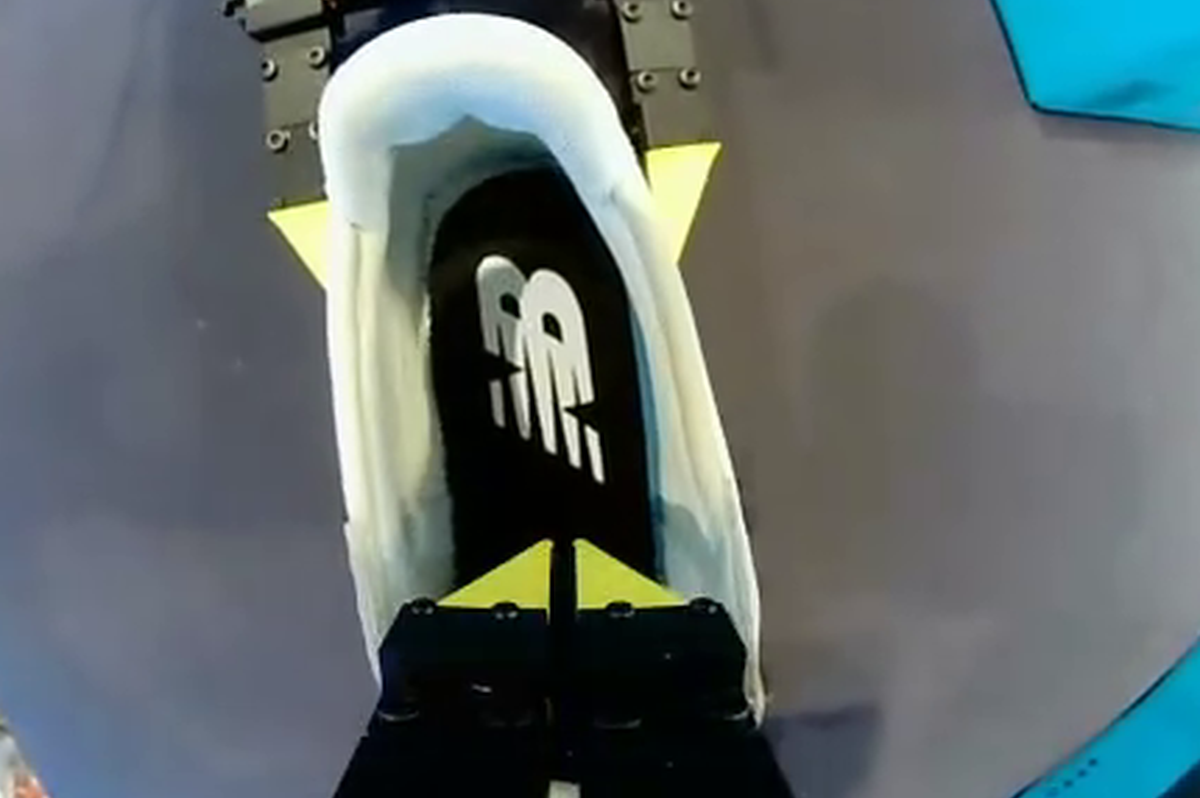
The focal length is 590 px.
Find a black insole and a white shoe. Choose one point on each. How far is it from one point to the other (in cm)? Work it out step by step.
Black insole: pixel (531, 313), depth: about 15.0 cm
White shoe: pixel (517, 375), depth: about 15.2 cm
Difference in the image plane: about 1.6 cm
Depth difference = 15.2 - 15.0 = 0.2 cm
Straight-line distance = sqrt(difference in the image plane^2 + depth difference^2) = sqrt(1.6^2 + 0.2^2) = 1.6 cm
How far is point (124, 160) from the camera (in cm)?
18.4
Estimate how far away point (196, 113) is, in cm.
18.6
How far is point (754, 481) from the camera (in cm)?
19.1
